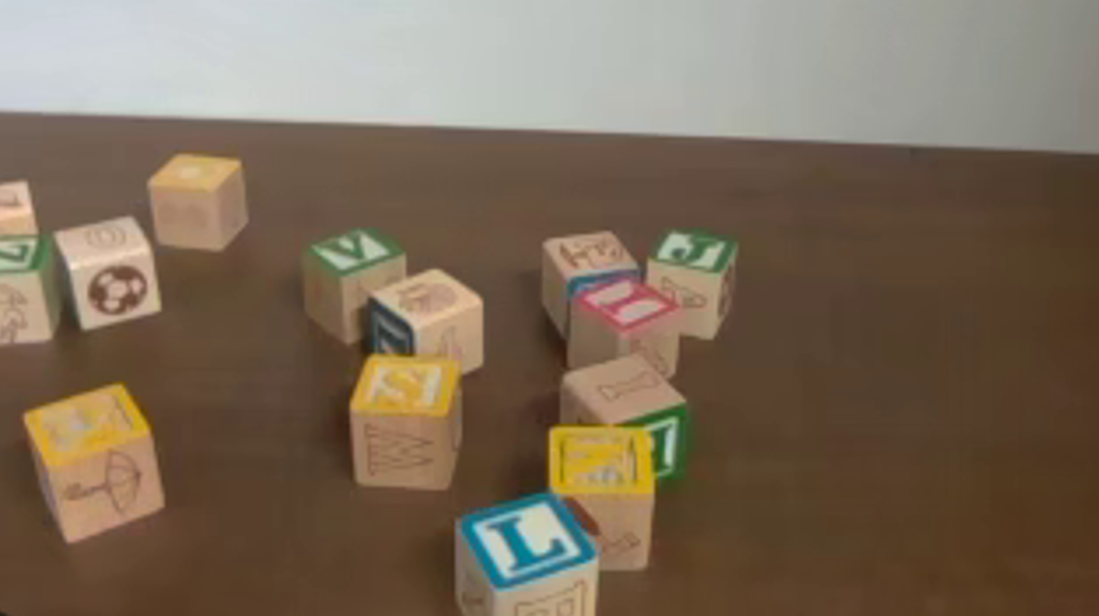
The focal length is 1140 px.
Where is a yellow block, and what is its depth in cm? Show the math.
Location: (596, 456)
Edge pixels: (551, 462), (652, 462)
Size in the image = 652 - 551 = 101 px
Actual size ≈ 3.0 cm
Distance from the camera = focal length * actual size / size in the image = 1140 * 3.0 / 101 = 33.9 cm
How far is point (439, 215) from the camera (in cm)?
53.6
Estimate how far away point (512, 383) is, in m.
0.422
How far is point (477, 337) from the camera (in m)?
0.416
